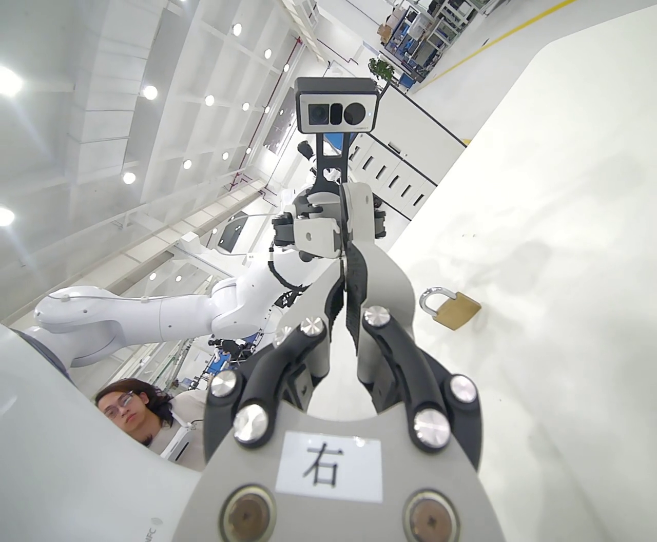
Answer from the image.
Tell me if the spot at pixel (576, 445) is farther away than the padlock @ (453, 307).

no

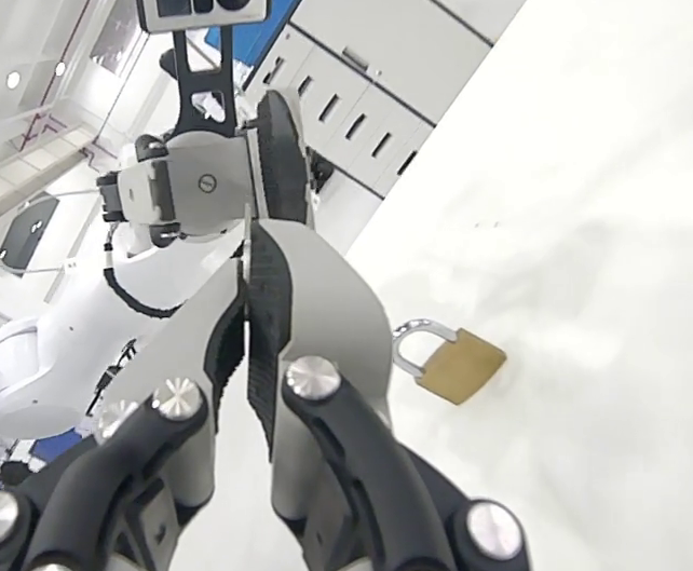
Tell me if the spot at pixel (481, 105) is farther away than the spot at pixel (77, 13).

no

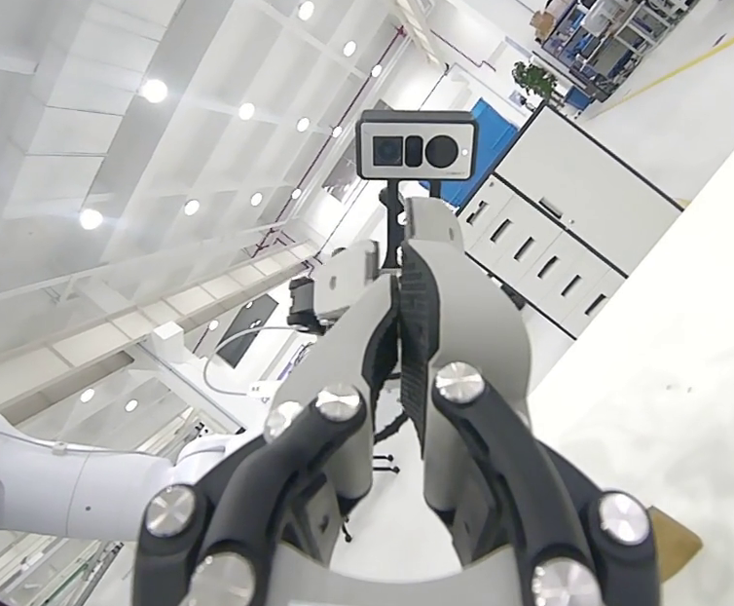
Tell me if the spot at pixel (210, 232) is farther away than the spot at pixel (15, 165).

yes

